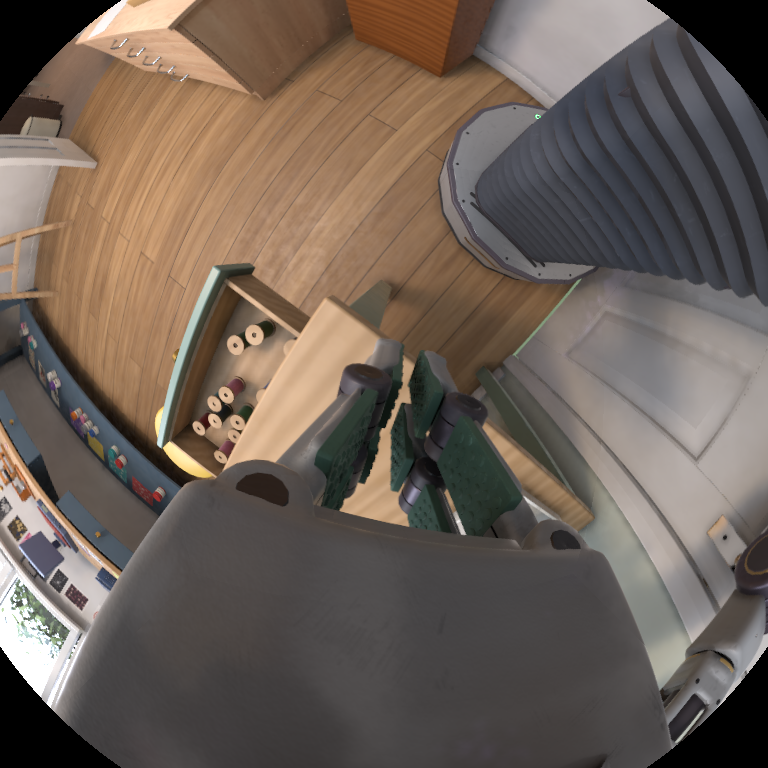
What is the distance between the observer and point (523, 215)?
0.48 meters

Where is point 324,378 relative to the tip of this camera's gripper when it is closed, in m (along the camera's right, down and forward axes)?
(-0.070, -0.016, 0.168)

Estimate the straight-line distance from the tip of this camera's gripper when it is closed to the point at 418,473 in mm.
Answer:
38

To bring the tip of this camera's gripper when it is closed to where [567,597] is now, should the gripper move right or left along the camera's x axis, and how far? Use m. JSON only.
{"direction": "right", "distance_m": 0.023}

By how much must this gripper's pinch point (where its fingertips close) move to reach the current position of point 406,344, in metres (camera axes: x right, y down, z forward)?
(0.079, -0.159, 0.919)

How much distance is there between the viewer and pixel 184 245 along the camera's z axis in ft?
2.94

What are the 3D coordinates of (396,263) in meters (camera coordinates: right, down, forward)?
(0.044, -0.425, 0.926)

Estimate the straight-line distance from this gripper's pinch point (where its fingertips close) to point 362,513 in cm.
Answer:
31.5

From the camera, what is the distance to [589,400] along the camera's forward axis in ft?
1.93

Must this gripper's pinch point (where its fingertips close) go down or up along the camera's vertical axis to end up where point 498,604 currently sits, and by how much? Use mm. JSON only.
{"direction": "down", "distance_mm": 19}

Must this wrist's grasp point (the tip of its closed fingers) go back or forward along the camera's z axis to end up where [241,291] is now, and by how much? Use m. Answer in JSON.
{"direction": "forward", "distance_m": 0.187}

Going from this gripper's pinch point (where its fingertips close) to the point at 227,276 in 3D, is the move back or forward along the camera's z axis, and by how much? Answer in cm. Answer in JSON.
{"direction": "forward", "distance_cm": 18.2}

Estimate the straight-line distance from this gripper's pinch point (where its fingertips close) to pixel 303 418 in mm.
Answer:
218

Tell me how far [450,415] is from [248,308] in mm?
403

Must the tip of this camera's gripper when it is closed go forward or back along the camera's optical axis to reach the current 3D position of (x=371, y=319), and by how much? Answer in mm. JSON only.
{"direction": "forward", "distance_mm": 227}

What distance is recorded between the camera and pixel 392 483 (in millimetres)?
113

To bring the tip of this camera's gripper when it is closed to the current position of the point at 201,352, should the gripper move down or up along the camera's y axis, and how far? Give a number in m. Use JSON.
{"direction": "up", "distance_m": 0.059}

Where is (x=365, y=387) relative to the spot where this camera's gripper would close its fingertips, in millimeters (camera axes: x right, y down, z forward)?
(-11, -10, -48)

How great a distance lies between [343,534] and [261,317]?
42.4 centimetres

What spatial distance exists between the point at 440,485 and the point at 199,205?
133.4cm
